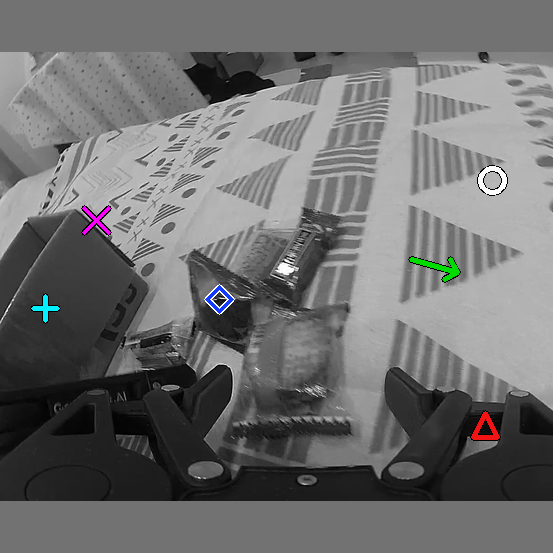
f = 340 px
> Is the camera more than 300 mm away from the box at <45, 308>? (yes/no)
No.
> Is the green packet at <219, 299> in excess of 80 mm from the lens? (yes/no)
Yes.
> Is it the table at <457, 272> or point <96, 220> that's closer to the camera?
The table at <457, 272>.
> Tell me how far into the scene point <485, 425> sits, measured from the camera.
75 mm.
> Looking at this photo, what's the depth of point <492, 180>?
196 mm.
